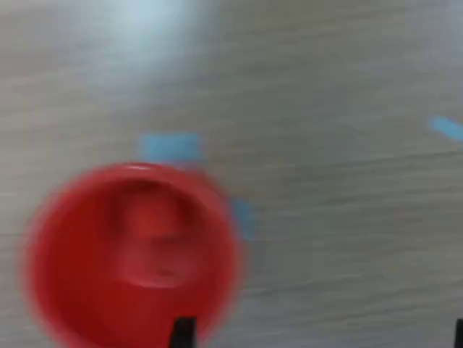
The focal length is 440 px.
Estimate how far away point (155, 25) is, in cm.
25.1
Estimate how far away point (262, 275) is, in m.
0.27
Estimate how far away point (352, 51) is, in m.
0.25
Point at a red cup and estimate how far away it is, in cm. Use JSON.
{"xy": [111, 279], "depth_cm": 24.6}
